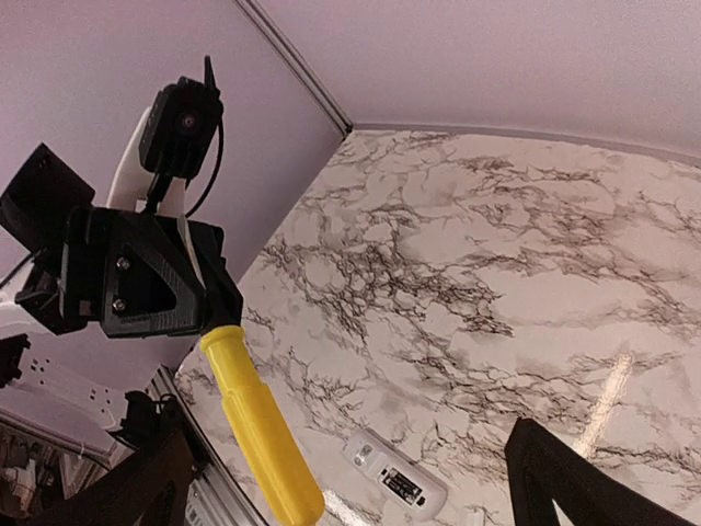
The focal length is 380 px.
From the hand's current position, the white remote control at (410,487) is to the right.
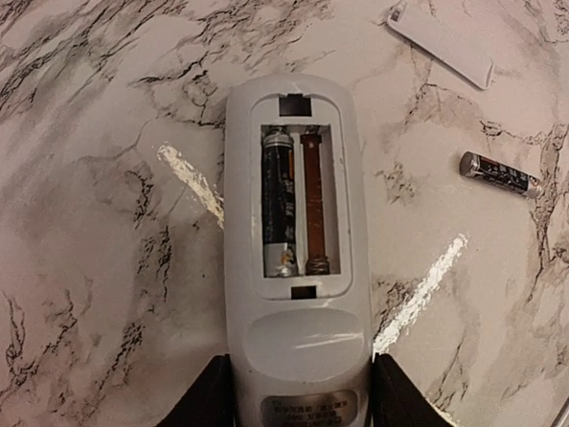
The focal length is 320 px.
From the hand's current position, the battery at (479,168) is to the right.
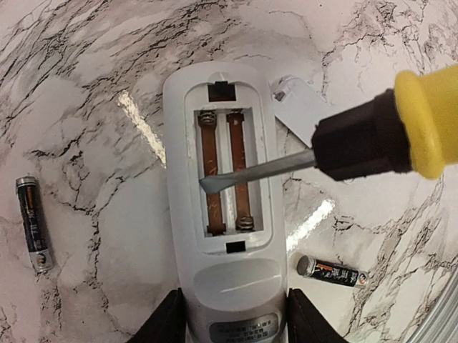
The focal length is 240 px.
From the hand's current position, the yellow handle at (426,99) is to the right.
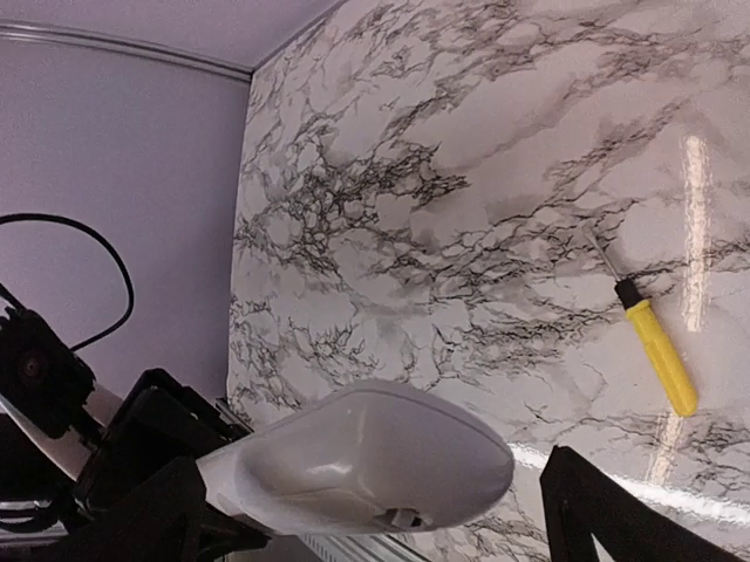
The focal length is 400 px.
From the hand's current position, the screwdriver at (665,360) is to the right.
